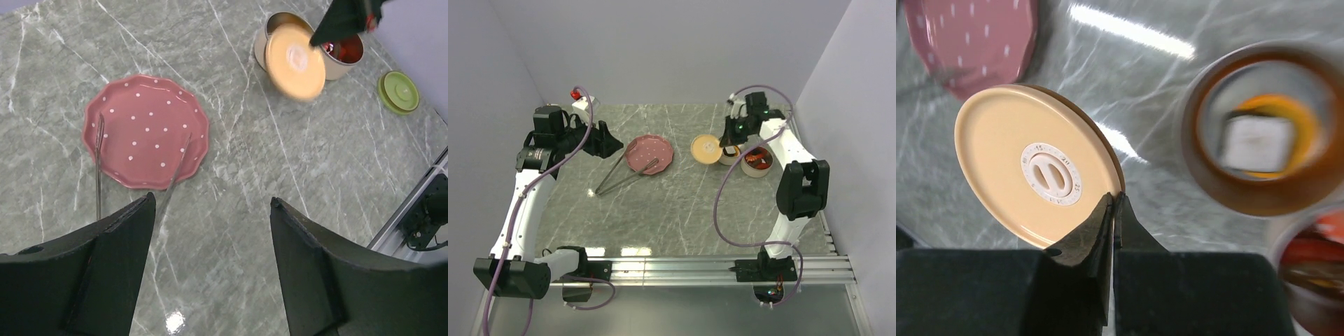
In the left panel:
### distance the small green lid seen at 399,91 and the pink plate seen at 145,131
Options: 35.7 cm | 59.7 cm
59.7 cm

### Estimate depth: the small green lid seen at 399,91.
Options: 44.0 cm | 64.9 cm | 29.9 cm | 95.5 cm
64.9 cm

### Tell me the distance between the point at 229,326 and the point at 121,246.
Options: 69.2 cm | 20.7 cm | 37.9 cm | 11.3 cm
37.9 cm

### Is the point at 229,326 or the point at 406,60 the nearer one?
Options: the point at 229,326 | the point at 406,60
the point at 229,326

